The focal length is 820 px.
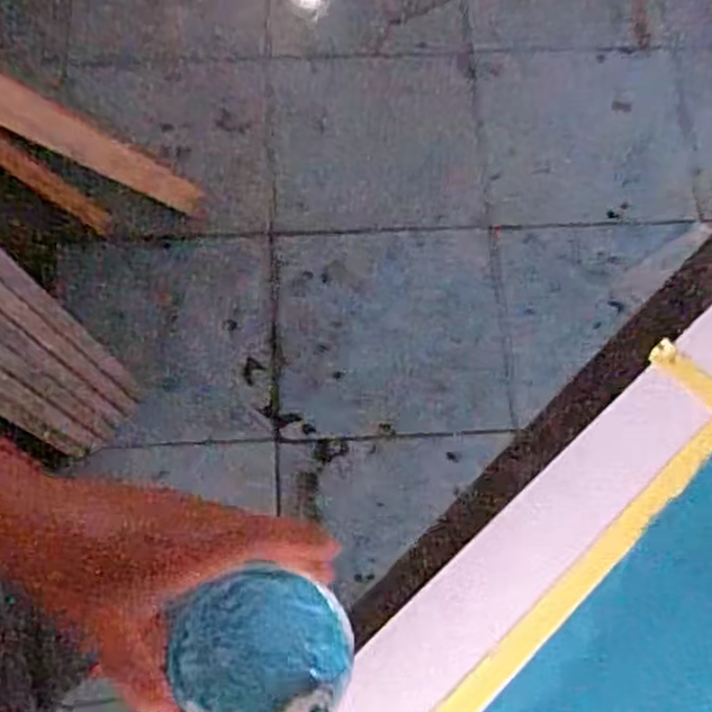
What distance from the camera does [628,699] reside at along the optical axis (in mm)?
548

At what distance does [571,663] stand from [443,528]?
0.420 feet

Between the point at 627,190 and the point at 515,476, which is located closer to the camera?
the point at 515,476

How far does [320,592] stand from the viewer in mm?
405

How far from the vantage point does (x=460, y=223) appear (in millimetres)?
1551

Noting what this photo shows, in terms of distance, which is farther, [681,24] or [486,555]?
[681,24]

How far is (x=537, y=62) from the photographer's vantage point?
167.1cm

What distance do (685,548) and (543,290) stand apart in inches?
38.52

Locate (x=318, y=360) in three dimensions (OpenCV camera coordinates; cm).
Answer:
(-6.3, 1.3, 144.3)

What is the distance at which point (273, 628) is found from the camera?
402 millimetres

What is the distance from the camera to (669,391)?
2.000 ft

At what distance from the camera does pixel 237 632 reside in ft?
1.306

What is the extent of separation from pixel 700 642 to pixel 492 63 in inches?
53.46

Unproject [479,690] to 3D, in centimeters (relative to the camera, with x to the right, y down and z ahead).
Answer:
(8.2, 22.0, 52.1)

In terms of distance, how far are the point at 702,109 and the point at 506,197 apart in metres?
0.430

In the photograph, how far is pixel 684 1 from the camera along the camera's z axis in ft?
5.452

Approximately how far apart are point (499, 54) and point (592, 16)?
0.193 meters

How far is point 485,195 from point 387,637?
1.158 metres

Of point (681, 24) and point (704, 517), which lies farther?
point (681, 24)

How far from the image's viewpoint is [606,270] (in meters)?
1.502

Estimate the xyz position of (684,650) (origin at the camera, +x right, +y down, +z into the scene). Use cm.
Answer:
(23.1, 20.7, 55.6)
